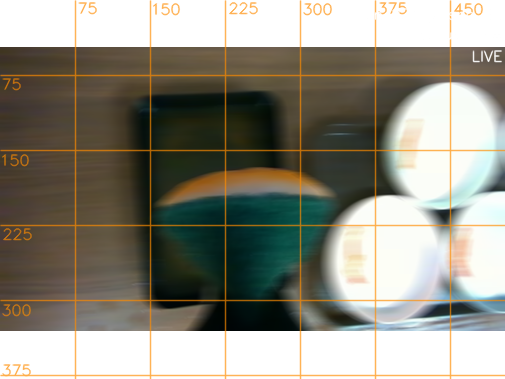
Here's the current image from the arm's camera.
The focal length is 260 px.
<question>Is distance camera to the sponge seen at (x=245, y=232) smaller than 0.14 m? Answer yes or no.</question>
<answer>yes</answer>
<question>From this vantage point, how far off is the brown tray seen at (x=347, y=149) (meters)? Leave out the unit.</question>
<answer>0.395</answer>
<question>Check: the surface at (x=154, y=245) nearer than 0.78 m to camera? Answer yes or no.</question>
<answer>yes</answer>
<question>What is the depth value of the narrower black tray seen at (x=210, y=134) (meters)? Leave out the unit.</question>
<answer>0.371</answer>
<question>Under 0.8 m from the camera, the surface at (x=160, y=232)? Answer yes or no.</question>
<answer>yes</answer>
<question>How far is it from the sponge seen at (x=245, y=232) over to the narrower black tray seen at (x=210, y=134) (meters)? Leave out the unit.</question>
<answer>0.322</answer>
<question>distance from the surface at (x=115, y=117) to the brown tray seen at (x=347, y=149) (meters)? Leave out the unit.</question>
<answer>0.344</answer>
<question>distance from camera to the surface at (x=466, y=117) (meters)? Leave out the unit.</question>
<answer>0.397</answer>
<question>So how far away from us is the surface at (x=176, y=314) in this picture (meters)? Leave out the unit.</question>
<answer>0.357</answer>
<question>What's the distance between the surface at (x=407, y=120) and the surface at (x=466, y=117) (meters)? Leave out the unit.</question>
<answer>0.105</answer>
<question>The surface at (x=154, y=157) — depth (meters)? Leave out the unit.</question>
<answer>0.360</answer>
